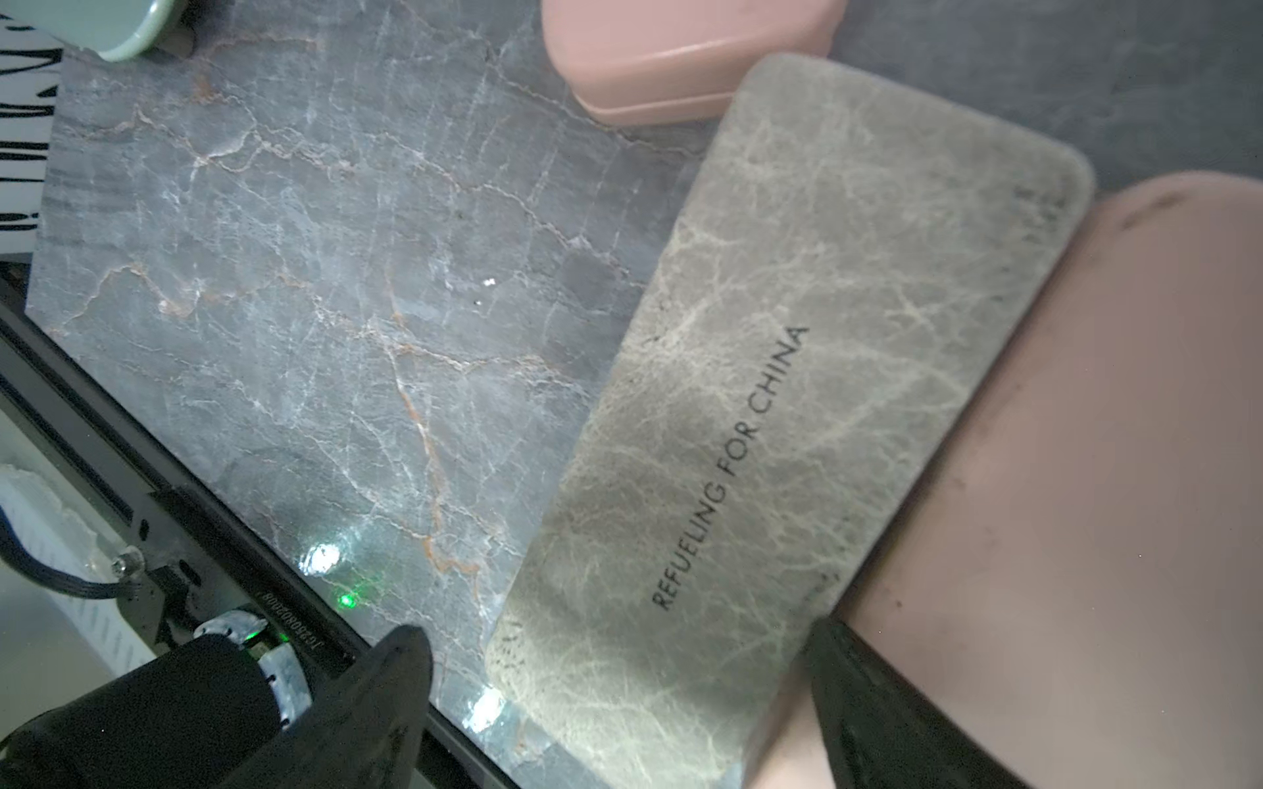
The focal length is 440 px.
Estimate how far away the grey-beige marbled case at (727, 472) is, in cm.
9.2
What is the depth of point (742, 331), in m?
0.093
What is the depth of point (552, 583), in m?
0.112
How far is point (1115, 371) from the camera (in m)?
0.078
